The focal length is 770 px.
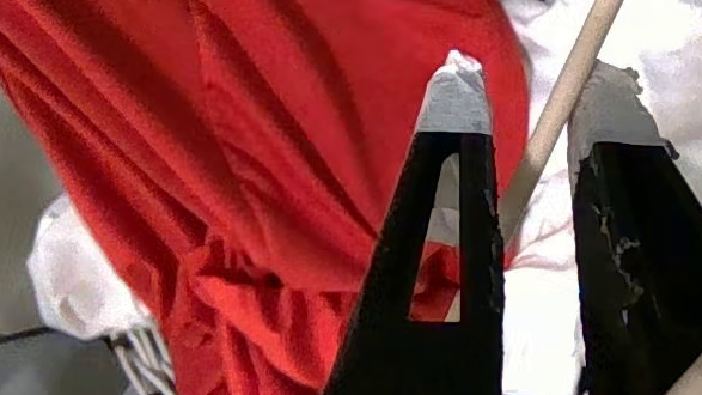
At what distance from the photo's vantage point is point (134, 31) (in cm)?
29.5

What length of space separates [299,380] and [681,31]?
0.217 meters

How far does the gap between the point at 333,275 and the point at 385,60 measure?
92mm

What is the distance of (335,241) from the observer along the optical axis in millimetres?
324

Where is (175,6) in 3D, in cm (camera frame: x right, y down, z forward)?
(-6.5, -7.2, 29.9)

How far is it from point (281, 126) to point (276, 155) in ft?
0.040

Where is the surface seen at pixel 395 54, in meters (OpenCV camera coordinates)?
(0.019, -0.061, 0.333)

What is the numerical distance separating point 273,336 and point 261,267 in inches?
1.08

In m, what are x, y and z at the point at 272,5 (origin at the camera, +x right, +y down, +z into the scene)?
(-0.030, -0.074, 0.303)

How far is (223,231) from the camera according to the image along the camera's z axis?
0.311 meters

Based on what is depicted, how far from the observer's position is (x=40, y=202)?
993mm

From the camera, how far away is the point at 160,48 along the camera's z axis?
0.980 ft

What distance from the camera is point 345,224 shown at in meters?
0.319

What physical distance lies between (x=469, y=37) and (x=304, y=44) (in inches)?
2.95

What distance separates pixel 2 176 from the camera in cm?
102.8

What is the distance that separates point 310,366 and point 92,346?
33.6cm

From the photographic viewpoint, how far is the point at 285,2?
1.018ft

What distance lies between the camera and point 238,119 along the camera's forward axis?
30.9 cm
